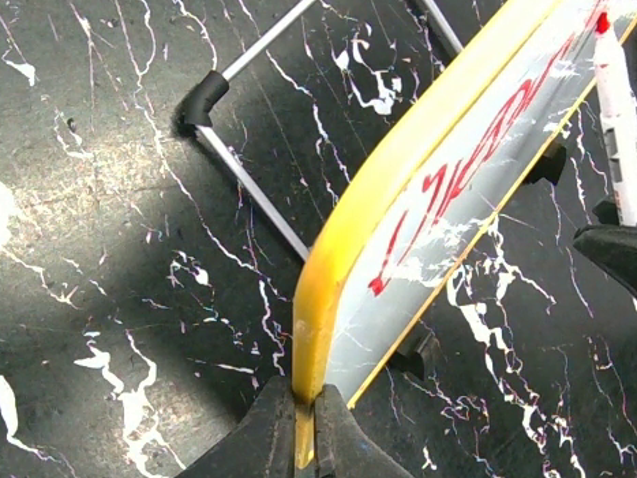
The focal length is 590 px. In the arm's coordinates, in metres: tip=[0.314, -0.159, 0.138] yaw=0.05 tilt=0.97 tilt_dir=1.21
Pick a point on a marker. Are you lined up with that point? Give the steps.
Marker: at (614, 89)
Going straight down, the gripper lands at: (166, 356)
Offset right in the image ≈ 0.095 m
Offset up in the image ≈ 0.087 m
Image right, in the arm's axes = (cos(yaw), sin(yaw)) = (cos(0.05), sin(0.05)) = (0.999, 0.050)
Image up, in the arm's axes = (-sin(yaw), cos(yaw)) = (-0.050, 0.999)
Move = offset right × image right + offset up × image up = 0.095 × (0.999, 0.050) + 0.087 × (-0.050, 0.999) = (0.091, 0.092) m
Target = tip + move = (0.314, -0.159) + (0.091, 0.092) = (0.405, -0.067) m
Distance to move = √(0.091² + 0.092²) = 0.129 m
Lined up (within 0.02 m)? 0.129 ≥ 0.02, so no
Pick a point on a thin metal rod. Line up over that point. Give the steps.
Thin metal rod: at (213, 139)
Going straight down, the gripper lands at: (166, 356)
Offset right in the image ≈ 0.020 m
Offset up in the image ≈ 0.095 m
Image right, in the arm's axes = (cos(yaw), sin(yaw)) = (cos(0.05), sin(0.05)) = (0.999, 0.050)
Image up, in the arm's axes = (-sin(yaw), cos(yaw)) = (-0.050, 0.999)
Move = offset right × image right + offset up × image up = 0.020 × (0.999, 0.050) + 0.095 × (-0.050, 0.999) = (0.015, 0.096) m
Target = tip + move = (0.314, -0.159) + (0.015, 0.096) = (0.329, -0.063) m
Distance to move = √(0.015² + 0.096²) = 0.097 m
Already lined up (within 0.02 m)? 0.097 ≥ 0.02, so no
